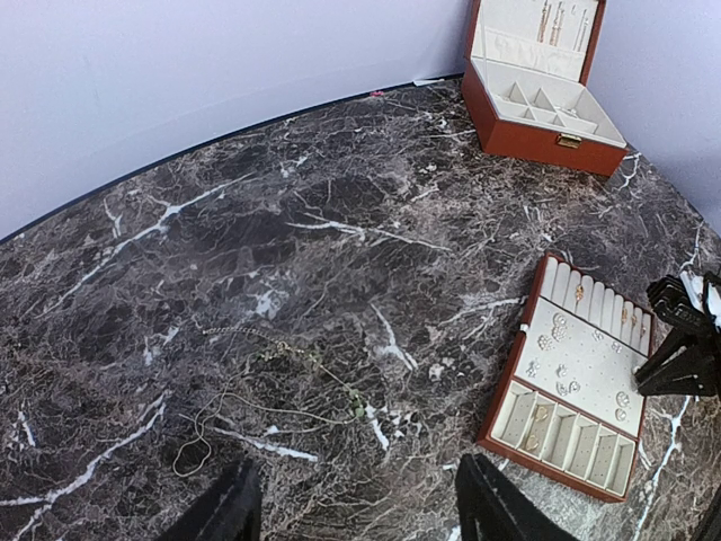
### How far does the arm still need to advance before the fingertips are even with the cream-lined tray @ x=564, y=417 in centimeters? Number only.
14.9

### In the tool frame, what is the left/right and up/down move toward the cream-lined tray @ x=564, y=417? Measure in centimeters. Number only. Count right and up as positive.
(18.3, -14.5)

